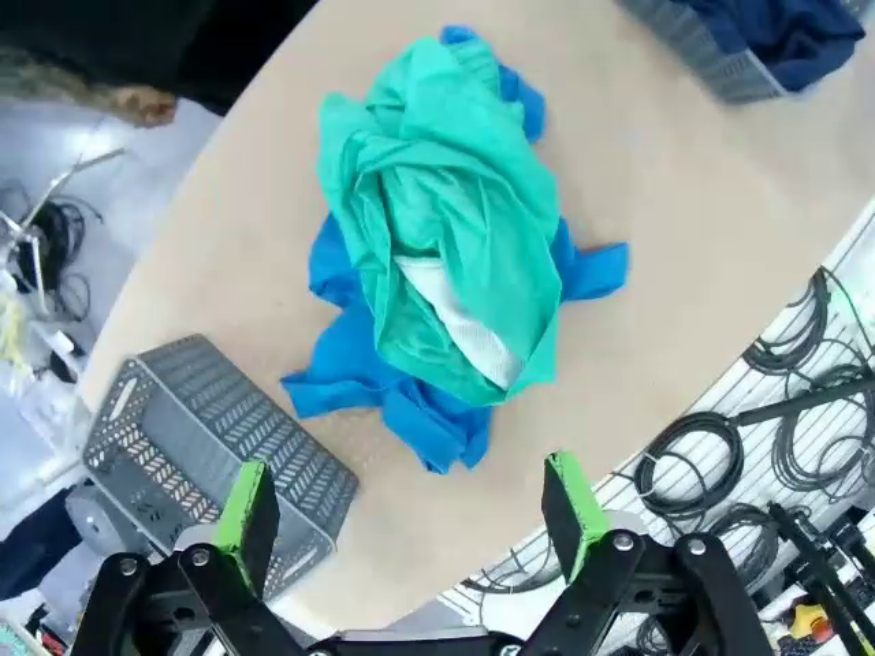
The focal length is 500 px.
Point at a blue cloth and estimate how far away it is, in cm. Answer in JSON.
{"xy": [347, 376], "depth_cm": 48.9}
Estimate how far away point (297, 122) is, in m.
0.475
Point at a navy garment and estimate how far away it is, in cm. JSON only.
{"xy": [803, 40], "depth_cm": 27.1}
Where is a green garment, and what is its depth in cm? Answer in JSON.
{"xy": [432, 171], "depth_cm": 33.7}
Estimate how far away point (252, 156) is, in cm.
49.1
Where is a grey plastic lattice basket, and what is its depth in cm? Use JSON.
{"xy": [178, 424], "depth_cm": 59.6}
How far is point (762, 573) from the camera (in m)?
0.673
